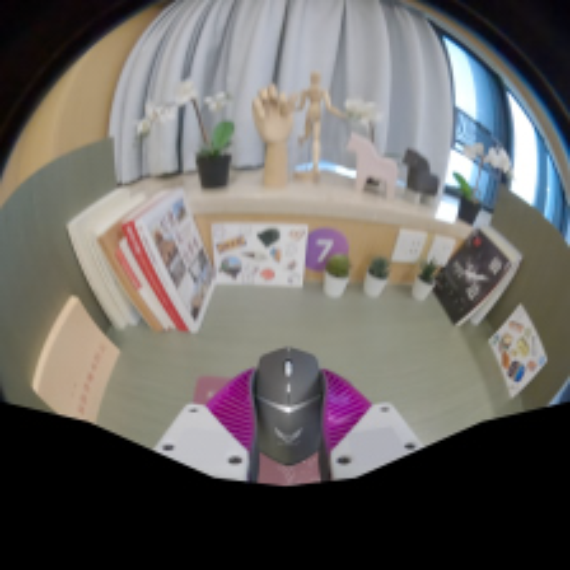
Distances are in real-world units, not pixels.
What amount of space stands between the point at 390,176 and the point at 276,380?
21.00 inches

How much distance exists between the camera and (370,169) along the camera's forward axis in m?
0.471

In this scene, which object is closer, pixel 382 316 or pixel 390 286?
pixel 382 316

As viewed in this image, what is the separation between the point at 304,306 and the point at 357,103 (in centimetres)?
56.5

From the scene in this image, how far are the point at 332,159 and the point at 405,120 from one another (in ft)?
1.222

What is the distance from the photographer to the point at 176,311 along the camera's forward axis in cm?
37.9

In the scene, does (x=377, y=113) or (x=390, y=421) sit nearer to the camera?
(x=390, y=421)

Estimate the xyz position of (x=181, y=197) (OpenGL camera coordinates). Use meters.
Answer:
(-0.214, 0.180, -0.400)

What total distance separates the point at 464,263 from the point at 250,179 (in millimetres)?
648

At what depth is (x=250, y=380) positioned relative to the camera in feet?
0.415

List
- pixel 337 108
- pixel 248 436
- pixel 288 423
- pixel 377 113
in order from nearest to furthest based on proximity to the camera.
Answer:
1. pixel 248 436
2. pixel 288 423
3. pixel 377 113
4. pixel 337 108

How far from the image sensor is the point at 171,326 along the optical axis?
41.3 centimetres

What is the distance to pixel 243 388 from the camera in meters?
0.118

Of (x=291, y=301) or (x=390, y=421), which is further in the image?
(x=291, y=301)

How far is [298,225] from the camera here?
18.76 inches

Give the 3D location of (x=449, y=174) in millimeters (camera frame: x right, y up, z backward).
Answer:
(958, 644, -903)

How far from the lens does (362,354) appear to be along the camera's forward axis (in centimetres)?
40.0

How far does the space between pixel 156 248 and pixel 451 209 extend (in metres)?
0.883

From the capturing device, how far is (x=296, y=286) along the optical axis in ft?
1.799

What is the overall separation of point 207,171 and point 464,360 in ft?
2.447

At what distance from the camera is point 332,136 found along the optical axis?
0.730 metres

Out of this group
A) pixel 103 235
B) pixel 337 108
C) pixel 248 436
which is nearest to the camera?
pixel 248 436

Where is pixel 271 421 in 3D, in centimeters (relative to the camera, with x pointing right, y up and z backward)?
(-0.8, -8.0, -11.3)
